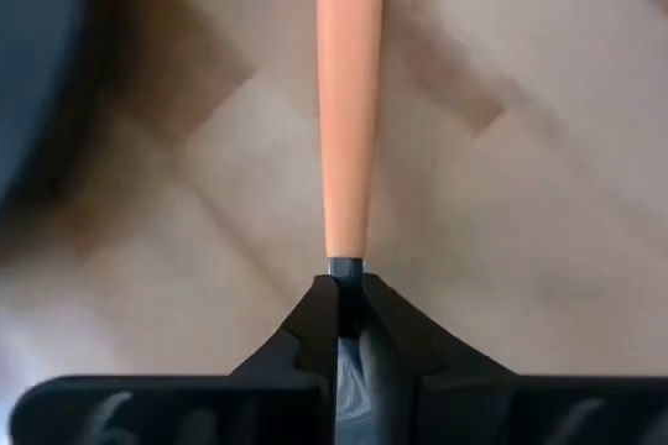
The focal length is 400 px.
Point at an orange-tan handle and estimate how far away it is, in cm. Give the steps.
Pixel: (348, 136)
Endpoints: (319, 129), (375, 129)
Span in pixels = 375 - 319 = 56 px
True span ≈ 1.4 cm
Depth = focal length × true span / span in pixels = 400 × 1.4 / 56 = 10.0 cm
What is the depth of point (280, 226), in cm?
11.4
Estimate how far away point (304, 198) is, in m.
0.113
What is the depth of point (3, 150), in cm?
12.2
